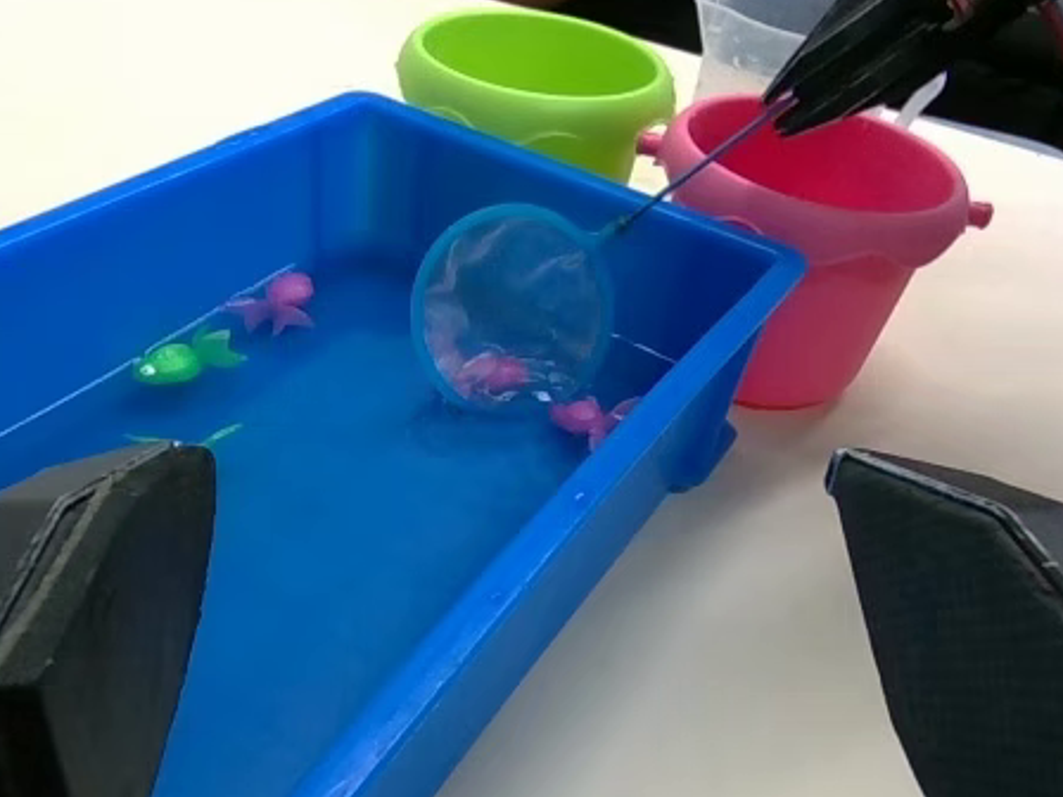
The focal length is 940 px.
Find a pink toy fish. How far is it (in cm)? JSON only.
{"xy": [288, 292], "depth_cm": 35.9}
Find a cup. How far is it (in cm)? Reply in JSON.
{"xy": [485, 86], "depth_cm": 35.2}
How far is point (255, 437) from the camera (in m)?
0.313
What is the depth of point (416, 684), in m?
0.169
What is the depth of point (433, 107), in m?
0.365
